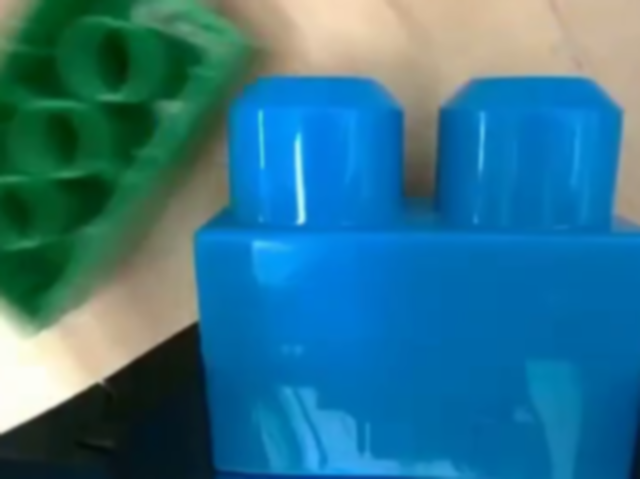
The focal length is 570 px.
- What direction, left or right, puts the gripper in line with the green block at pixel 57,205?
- Going by the photo, left.
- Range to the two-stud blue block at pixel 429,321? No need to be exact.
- Estimated at 3 in.
